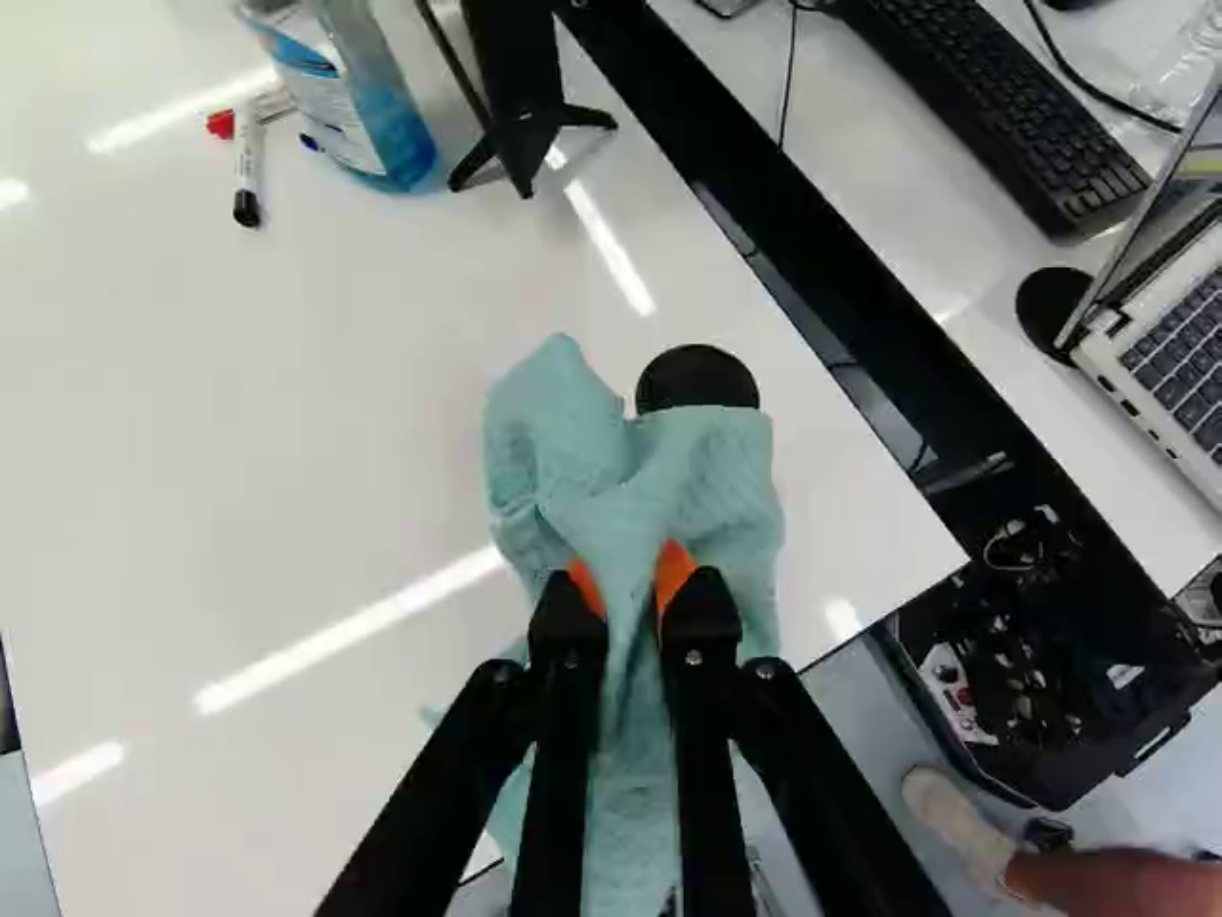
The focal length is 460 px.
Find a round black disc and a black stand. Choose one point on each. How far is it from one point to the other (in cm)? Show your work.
Round black disc: at (695, 381), depth: about 33.3 cm
Black stand: at (520, 96), depth: about 28.4 cm
Difference in the image plane: about 20.7 cm
Depth difference = 33.3 - 28.4 = 4.9 cm
Total distance = sqrt(difference in the image plane^2 + depth difference^2) = sqrt(20.7^2 + 4.9^2) = 21.3 cm
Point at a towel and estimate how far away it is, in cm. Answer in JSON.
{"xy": [571, 470], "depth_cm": 15.2}
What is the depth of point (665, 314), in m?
0.350
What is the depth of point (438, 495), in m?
0.313
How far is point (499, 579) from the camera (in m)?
0.297
